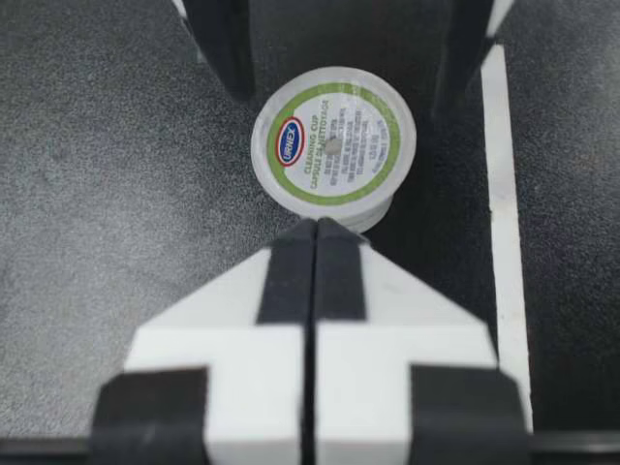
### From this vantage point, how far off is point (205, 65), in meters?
0.245 m or so.

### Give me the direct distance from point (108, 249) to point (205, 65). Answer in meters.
Somewhere around 0.082 m.

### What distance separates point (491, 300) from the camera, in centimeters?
Roughly 20.0 cm from the viewpoint.

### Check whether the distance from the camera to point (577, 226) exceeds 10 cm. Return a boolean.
true

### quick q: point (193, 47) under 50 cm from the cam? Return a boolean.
true

